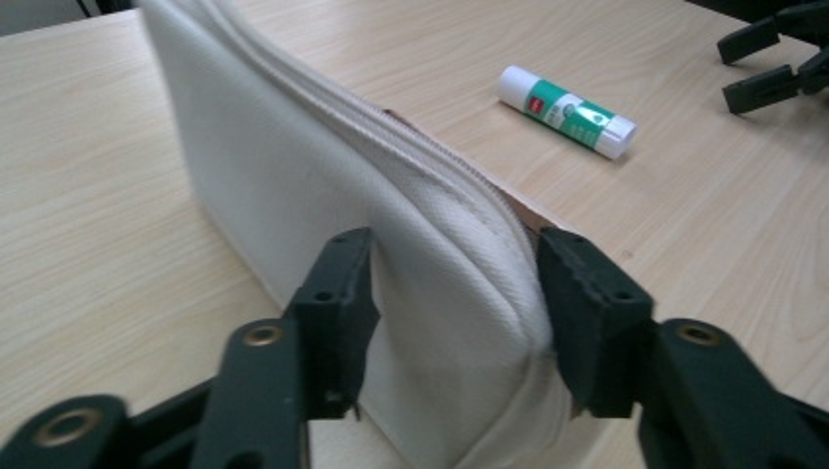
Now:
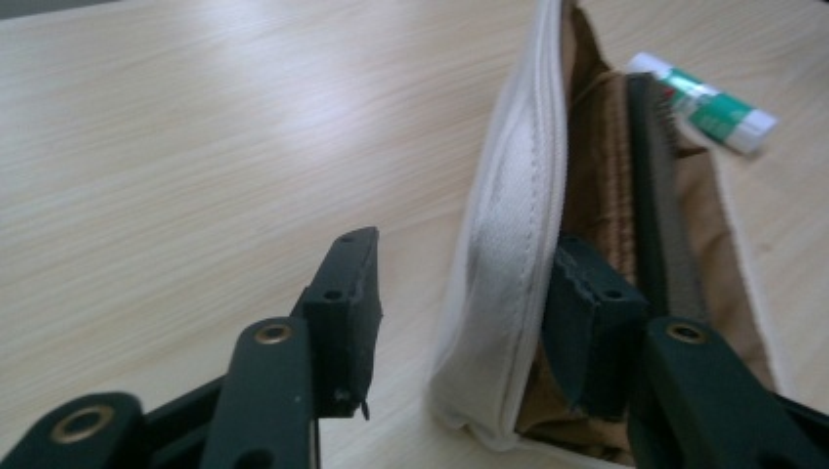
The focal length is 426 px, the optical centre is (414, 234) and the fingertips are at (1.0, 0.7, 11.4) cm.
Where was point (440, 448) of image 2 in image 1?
out of view
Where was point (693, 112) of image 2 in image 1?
[561, 122]
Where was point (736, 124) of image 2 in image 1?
[600, 131]
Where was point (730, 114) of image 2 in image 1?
[593, 122]
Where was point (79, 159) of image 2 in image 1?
out of view
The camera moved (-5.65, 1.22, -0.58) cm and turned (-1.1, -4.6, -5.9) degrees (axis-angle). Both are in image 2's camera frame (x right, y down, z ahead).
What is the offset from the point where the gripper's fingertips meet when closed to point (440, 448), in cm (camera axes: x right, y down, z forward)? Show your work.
Same point in image 1: out of view, so can't triangulate
Depth by eye ≈ 16.0 cm
Right of the camera = (x − centre x) × depth ÷ focal length = (440 − 414) × 16.0 ÷ 426 = 1.0 cm
Down from the camera = (y − centre y) × depth ÷ focal length = (448 − 234) × 16.0 ÷ 426 = 8.0 cm
From the fingertips = (right, down, depth) − fingertips = (1.0, 8.0, 16.0) − (1.0, 0.7, 11.4) = (0.0, 7.3, 4.6) cm
Between the fingers? no
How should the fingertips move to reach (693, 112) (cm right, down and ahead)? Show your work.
Same point in image 1: (561, 122)
Lens distortion: small
With the camera's turn undone = (561, 122) rotated by (1.1, 4.6, 5.9) degrees = (613, 128)
Disparity in x = 613 − 693 = -80 px
Pixels from centre = 613 − 414 = 199 px
Depth = (focal length × move right − pixels from centre × move ahead) ÷ disparity = (426 × (-5.65) − 199 × (-0.58)) ÷ (-80) = (-2406.9 − (-115.42)) ÷ (-80) = -2291.48 ÷ (-80) = 28.6 cm
Right of the camera ≈ 18.9 cm
Down from the camera ≈ -8.3 cm
From the fingertips = (right, down, depth) − fingertips = (18.9, -8.3, 28.6) − (1.0, 0.7, 11.4) = (17.9, -9.0, 17.2) cm
Between the fingers? no
